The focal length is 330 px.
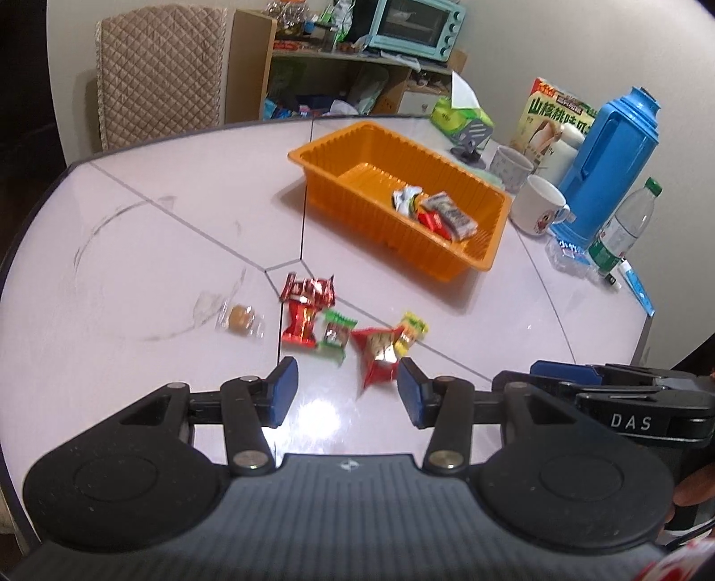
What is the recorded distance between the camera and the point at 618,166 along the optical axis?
42.6cm

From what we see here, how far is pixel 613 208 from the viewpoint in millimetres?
484

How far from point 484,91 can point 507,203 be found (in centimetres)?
108.0

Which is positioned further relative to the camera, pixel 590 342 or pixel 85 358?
pixel 590 342

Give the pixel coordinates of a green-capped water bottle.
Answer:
(624, 228)

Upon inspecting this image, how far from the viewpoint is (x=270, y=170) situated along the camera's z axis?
0.47 metres

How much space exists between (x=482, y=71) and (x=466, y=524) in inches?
61.59

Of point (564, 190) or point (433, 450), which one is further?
point (564, 190)

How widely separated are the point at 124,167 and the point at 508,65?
1377mm

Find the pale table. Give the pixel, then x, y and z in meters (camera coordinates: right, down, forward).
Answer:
(134, 250), at (-0.246, -0.036, 0.325)

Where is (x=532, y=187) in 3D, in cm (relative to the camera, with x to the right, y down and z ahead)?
(30.6, -16.0, 48.2)

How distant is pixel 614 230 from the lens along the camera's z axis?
0.44m

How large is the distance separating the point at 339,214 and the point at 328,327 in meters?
0.18

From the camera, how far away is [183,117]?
939 mm

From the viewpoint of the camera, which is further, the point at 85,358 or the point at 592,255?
the point at 592,255

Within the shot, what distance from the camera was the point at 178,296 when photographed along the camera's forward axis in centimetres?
30.6

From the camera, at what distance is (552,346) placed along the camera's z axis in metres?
0.38

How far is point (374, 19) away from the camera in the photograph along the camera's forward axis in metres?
0.95

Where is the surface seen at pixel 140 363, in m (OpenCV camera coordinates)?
(-0.188, 0.073, 0.252)
